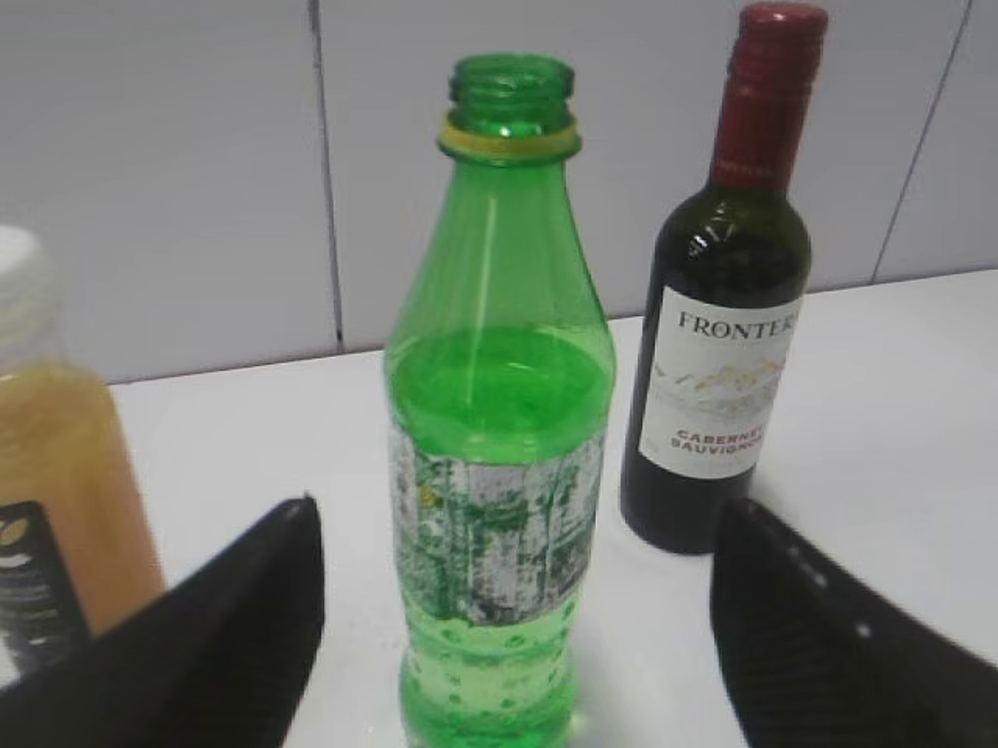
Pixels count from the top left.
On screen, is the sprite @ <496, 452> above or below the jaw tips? above
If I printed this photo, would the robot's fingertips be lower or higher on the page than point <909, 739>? higher
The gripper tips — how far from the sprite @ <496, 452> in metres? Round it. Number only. 0.07
